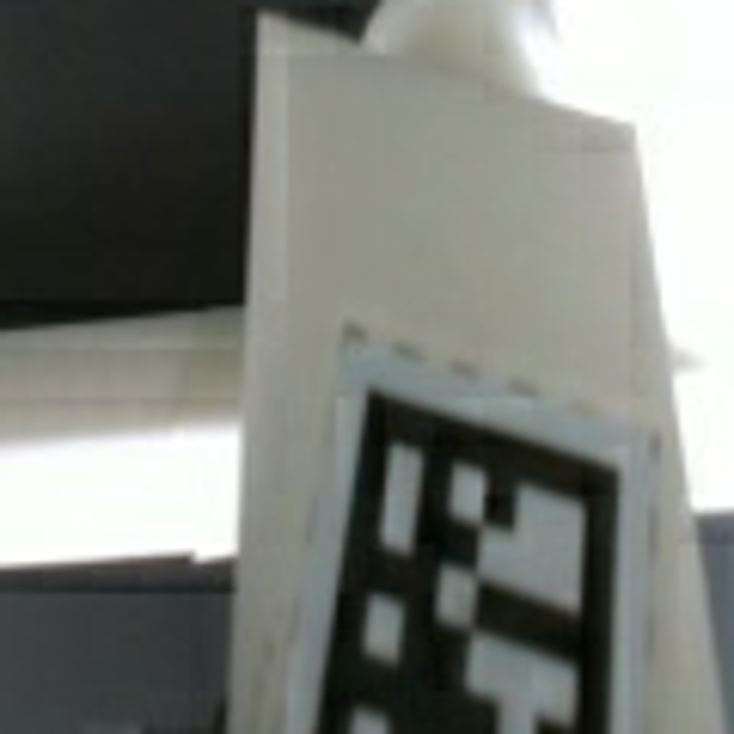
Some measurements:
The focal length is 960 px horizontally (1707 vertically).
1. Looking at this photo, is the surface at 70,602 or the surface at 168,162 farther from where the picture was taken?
surface at 70,602
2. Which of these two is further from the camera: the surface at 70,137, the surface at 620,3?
surface at 70,137
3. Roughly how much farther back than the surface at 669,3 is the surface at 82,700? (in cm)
16.8
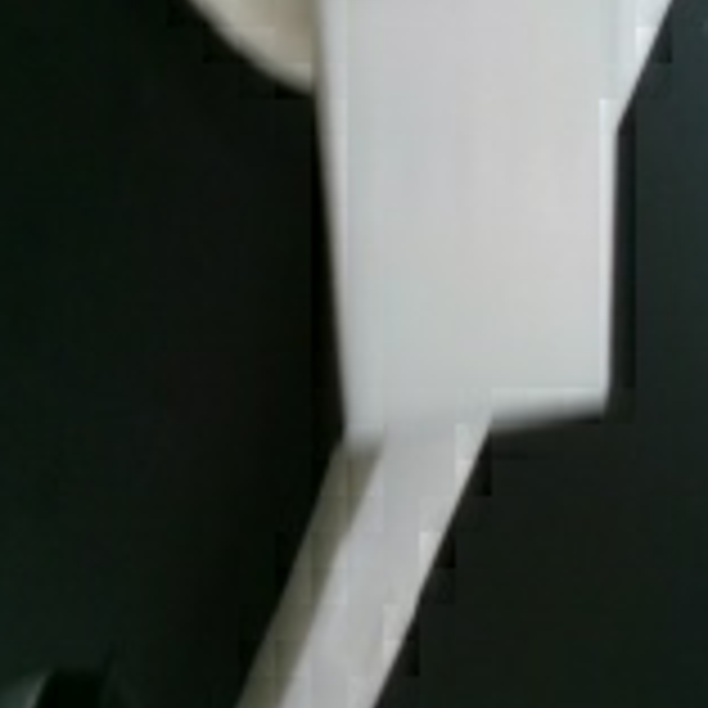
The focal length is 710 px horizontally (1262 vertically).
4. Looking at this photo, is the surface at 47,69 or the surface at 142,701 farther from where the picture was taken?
surface at 142,701
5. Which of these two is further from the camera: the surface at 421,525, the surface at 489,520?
surface at 489,520
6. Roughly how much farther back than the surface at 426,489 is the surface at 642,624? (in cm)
5.0
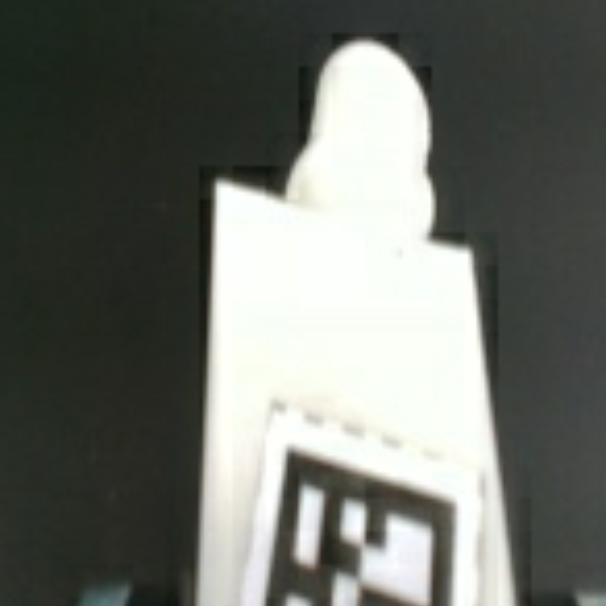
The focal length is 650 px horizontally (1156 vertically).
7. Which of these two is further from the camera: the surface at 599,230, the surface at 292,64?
surface at 292,64
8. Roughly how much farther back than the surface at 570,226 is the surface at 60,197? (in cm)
3.4
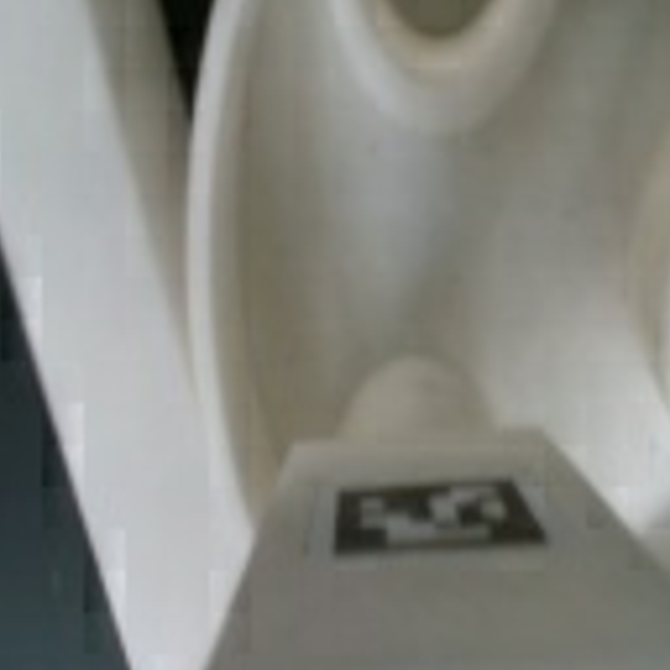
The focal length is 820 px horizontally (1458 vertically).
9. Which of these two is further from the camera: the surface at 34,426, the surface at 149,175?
surface at 34,426
